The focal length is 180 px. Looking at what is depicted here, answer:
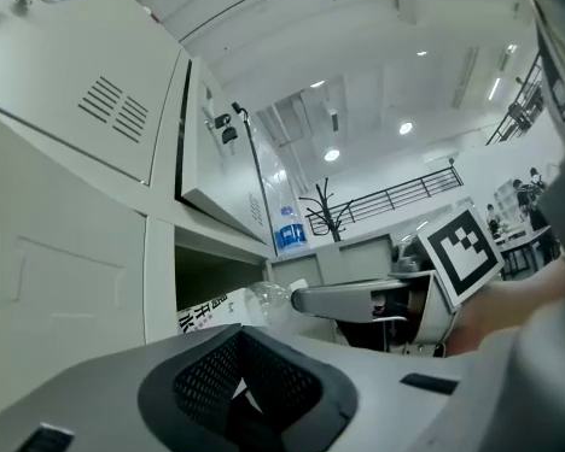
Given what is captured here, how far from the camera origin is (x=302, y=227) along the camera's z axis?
46.9 cm

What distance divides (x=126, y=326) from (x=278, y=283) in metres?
0.304

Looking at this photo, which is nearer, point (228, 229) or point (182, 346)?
point (182, 346)

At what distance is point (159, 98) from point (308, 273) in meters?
0.378

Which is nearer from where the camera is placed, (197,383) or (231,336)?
(197,383)

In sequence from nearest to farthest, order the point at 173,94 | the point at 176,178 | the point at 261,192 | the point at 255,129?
the point at 176,178 → the point at 173,94 → the point at 261,192 → the point at 255,129

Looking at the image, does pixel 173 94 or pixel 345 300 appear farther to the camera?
pixel 173 94

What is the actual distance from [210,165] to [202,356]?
0.673 ft

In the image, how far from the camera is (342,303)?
0.516 feet

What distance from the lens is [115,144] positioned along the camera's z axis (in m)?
0.106

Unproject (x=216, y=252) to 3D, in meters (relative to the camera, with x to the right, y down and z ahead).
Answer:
(-0.089, 0.037, 0.236)

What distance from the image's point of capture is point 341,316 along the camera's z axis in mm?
157

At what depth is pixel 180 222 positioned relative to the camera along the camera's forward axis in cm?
16.0

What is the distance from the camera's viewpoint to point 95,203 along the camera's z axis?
74 millimetres

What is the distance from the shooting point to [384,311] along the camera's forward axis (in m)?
0.145

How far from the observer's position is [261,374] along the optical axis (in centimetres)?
7.4

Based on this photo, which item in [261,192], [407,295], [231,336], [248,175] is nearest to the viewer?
[231,336]

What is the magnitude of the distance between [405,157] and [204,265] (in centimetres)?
707.5

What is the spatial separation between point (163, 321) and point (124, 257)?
0.185 ft

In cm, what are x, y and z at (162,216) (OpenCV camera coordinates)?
(-10.6, -1.0, 13.9)

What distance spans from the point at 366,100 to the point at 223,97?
5.018 meters

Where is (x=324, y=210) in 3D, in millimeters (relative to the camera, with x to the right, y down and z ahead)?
(305, -114, 1349)

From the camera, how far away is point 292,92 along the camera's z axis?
1230 mm
